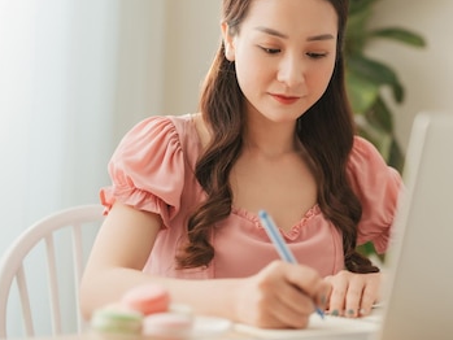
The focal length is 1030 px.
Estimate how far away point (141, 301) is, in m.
0.976
